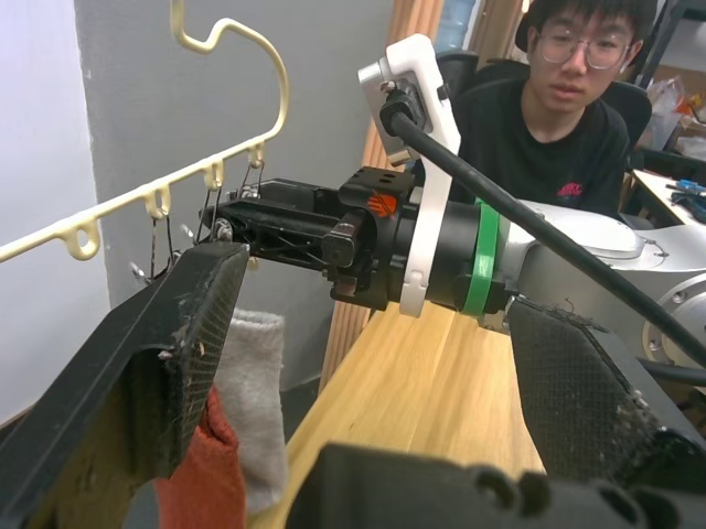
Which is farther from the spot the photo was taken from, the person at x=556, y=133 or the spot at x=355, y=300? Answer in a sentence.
Given the person at x=556, y=133 and the spot at x=355, y=300, the farther one from the lens is the person at x=556, y=133.
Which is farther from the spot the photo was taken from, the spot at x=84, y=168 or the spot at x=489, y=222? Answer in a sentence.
Given the spot at x=84, y=168 and the spot at x=489, y=222, the farther one from the lens is the spot at x=84, y=168.
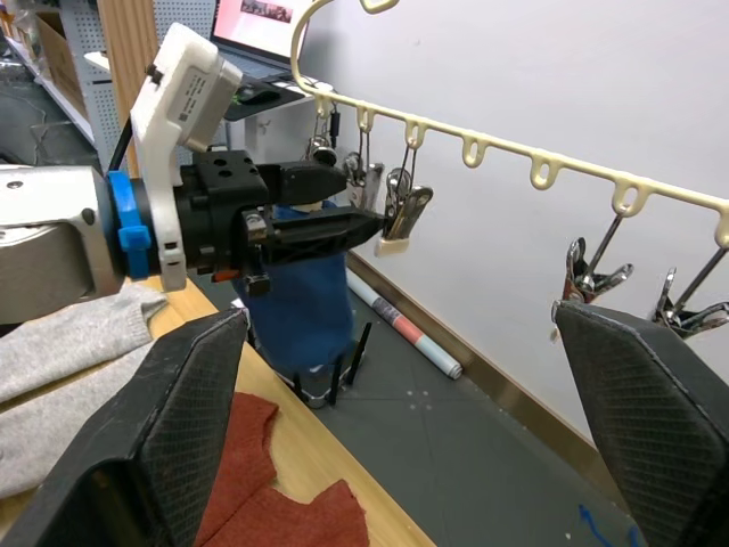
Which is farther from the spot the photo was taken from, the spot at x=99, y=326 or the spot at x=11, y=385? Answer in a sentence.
Given the spot at x=99, y=326 and the spot at x=11, y=385, the farther one from the lens is the spot at x=99, y=326.
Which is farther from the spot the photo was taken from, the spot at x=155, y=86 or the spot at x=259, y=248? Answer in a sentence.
Given the spot at x=155, y=86 and the spot at x=259, y=248, the farther one from the lens is the spot at x=259, y=248.
